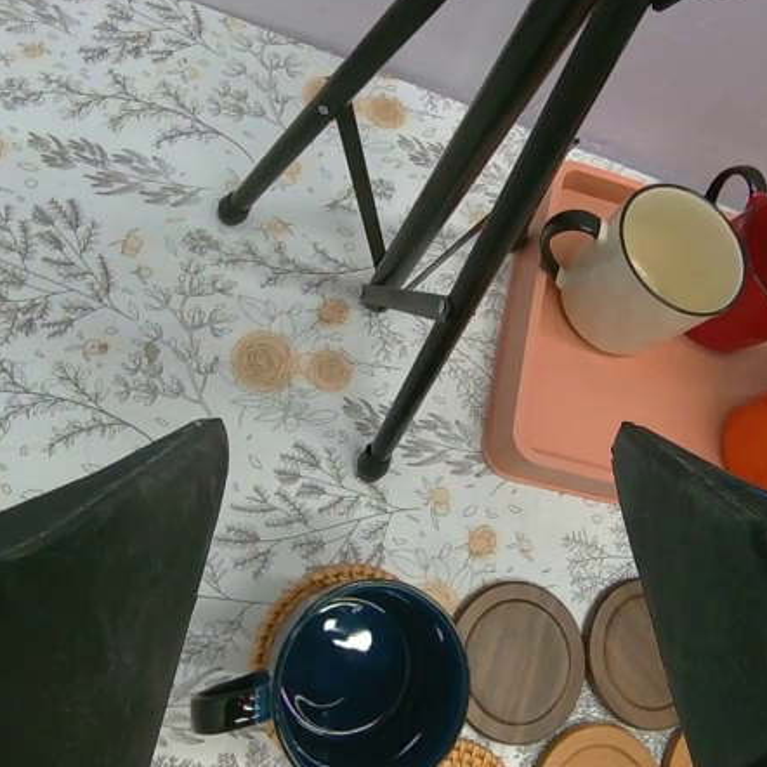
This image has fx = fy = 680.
Pulling the pink tray at <563, 394> toward the side edge of the photo it's farthest from: left or right?
A: right
B: left
Answer:
B
Mirror this picture across its vertical midline: is the pink tray at <563, 394> now right or left of centre?
A: left
B: right
Answer:
A
